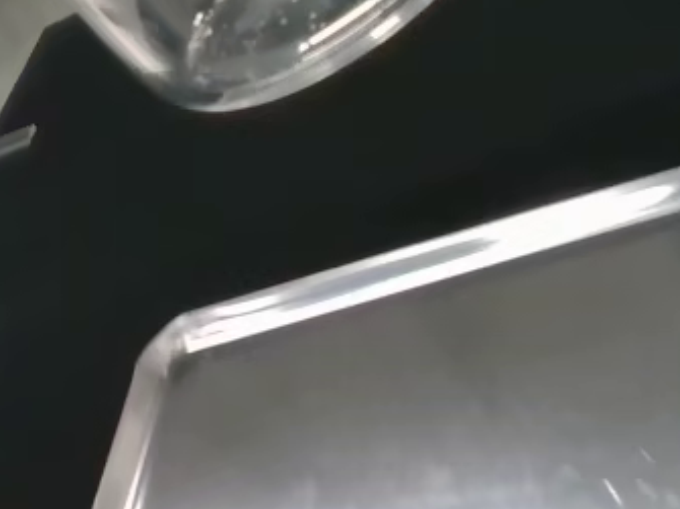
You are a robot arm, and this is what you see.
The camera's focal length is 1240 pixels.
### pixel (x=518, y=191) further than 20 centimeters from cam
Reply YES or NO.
YES

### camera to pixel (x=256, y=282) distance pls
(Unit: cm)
50.4 centimeters.

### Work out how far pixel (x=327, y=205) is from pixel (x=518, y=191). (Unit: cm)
Straight line: 8.9 centimeters.

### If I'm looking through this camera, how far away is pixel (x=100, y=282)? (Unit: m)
The depth is 0.560 meters.

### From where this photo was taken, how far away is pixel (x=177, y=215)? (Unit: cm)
About 57.4 centimeters from the camera.

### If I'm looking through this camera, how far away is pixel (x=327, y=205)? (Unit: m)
I'd say 0.523 meters.

